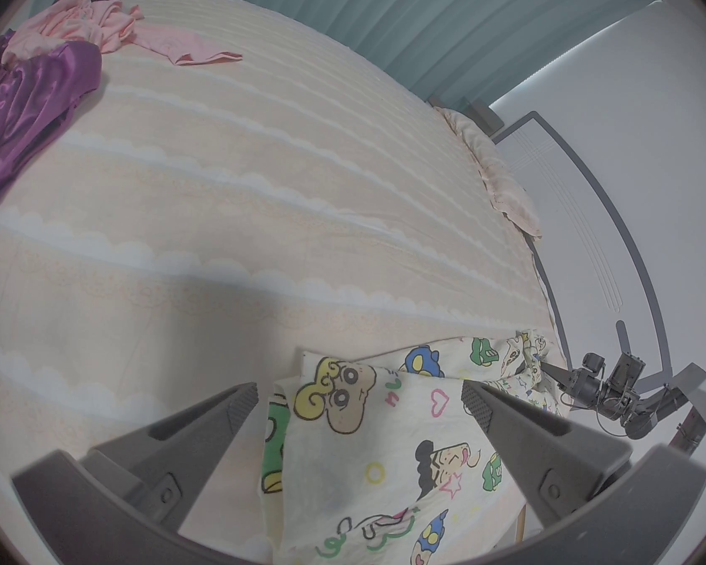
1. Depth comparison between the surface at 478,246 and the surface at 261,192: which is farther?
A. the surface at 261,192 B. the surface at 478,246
B. the surface at 478,246
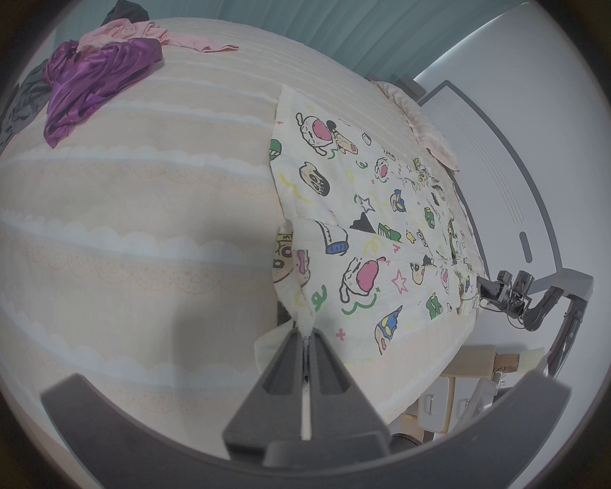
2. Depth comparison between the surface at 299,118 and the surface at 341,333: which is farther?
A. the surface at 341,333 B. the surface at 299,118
B. the surface at 299,118
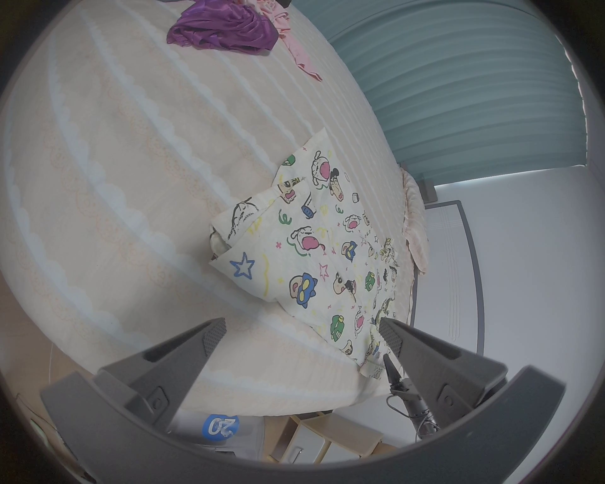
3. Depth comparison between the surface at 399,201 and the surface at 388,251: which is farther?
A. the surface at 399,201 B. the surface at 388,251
A. the surface at 399,201
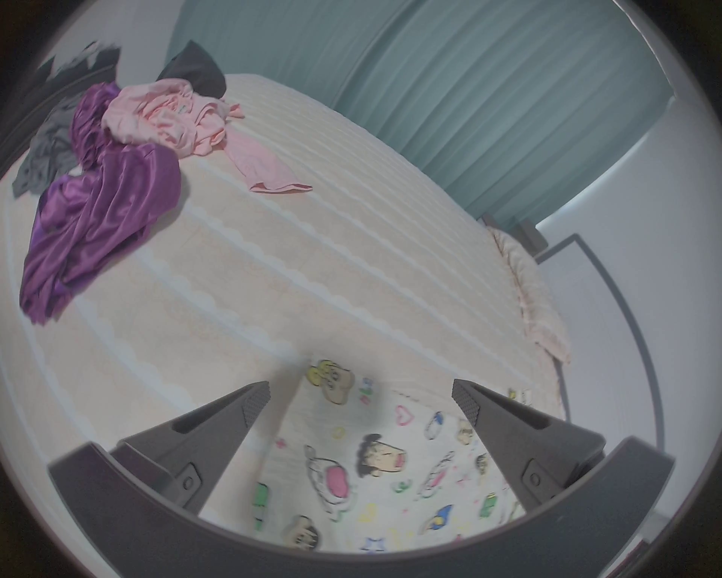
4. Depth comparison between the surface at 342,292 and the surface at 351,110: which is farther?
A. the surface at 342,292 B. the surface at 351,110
B. the surface at 351,110
